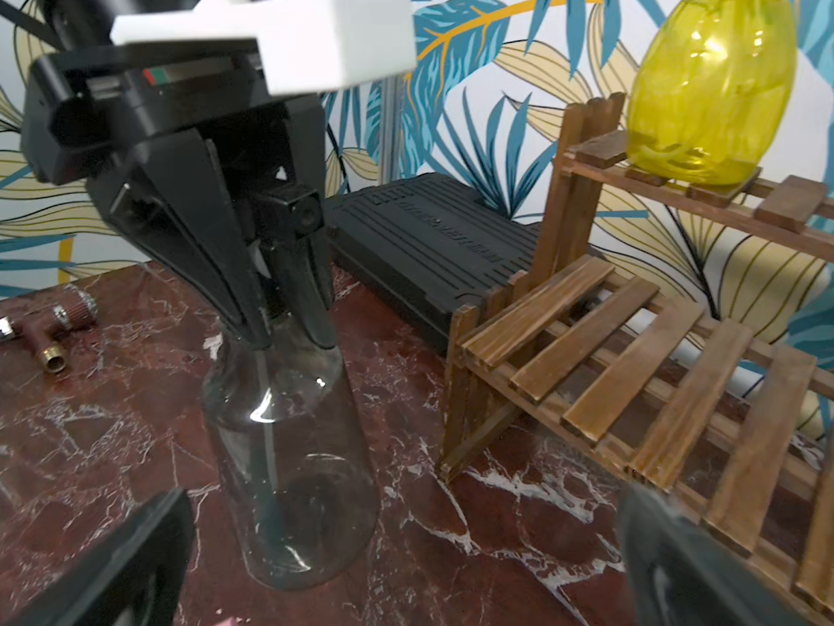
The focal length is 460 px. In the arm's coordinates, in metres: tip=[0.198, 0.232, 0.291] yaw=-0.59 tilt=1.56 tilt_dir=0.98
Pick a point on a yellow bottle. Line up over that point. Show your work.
Yellow bottle: pixel (712, 90)
Spot straight below the gripper: below the picture
Gap right in the picture ≈ 0.182 m
Gap up in the picture ≈ 0.231 m
Picture right, in the arm's axes = (cos(yaw), sin(yaw)) = (cos(-0.59), sin(-0.59)) = (0.831, -0.556)
Picture up, in the arm's axes = (-sin(yaw), cos(yaw)) = (0.556, 0.831)
Move = gap right × picture right + gap up × picture up = 0.182 × (0.831, -0.556) + 0.231 × (0.556, 0.831) = (0.280, 0.091) m
New position = tip + move = (0.198, 0.232) + (0.280, 0.091) = (0.478, 0.323) m
Distance to move = √(0.280² + 0.091²) = 0.294 m
Lined up to begin with (within 0.02 m)? 0.294 ≥ 0.02, so no
